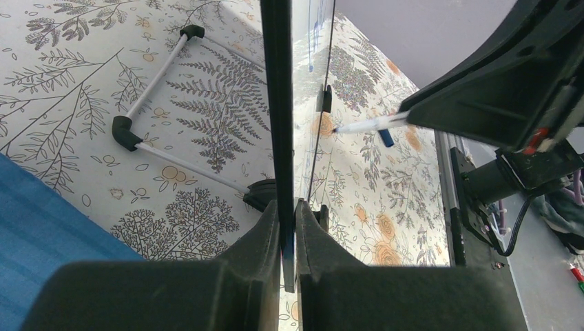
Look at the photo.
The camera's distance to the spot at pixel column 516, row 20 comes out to 20.9 cm.
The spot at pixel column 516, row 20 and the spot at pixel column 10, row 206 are 32.4 cm apart.
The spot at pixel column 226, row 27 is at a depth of 34.2 cm.
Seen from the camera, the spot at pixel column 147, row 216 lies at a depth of 18.4 cm.
